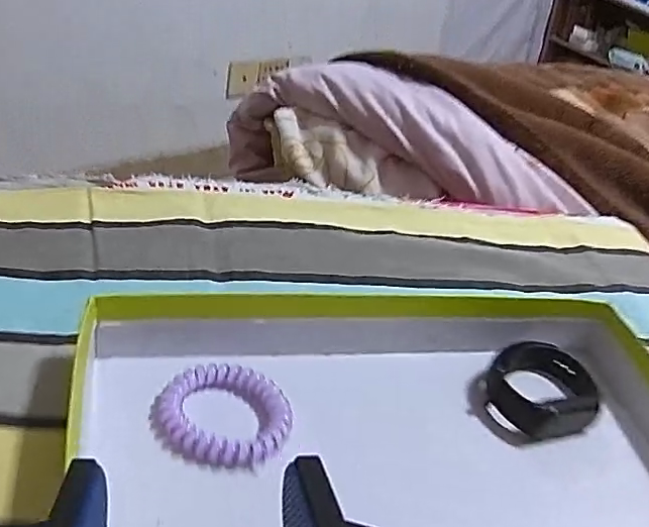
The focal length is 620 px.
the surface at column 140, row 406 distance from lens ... 0.243 m
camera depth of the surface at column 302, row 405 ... 0.264 m
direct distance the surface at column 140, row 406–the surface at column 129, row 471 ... 0.035 m
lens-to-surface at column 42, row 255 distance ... 0.317 m
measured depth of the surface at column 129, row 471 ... 0.214 m
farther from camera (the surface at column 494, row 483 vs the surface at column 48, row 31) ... the surface at column 48, row 31
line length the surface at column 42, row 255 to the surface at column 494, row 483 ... 0.258 m
